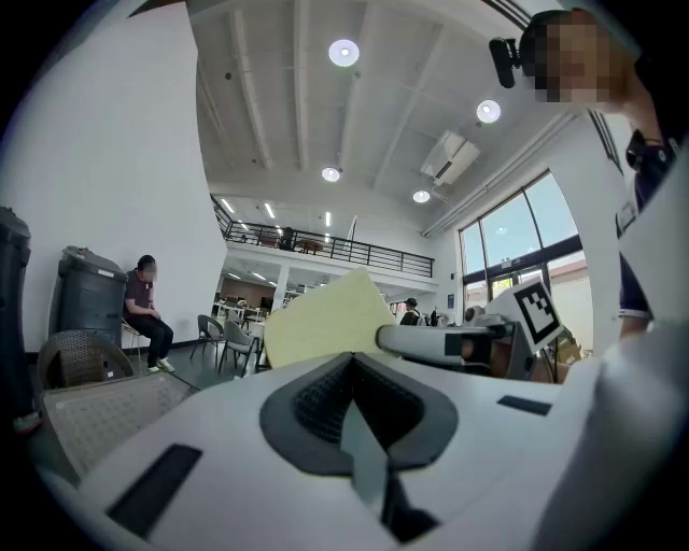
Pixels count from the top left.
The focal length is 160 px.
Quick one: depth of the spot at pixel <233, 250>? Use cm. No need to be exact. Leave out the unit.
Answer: 482
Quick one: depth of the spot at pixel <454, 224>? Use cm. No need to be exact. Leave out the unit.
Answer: 497
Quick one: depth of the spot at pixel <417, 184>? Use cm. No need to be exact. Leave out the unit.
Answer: 531
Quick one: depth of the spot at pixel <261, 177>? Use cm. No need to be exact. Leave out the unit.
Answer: 566
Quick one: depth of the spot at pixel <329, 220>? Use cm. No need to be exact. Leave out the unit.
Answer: 727
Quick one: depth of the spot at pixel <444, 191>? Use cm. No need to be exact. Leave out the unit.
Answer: 463
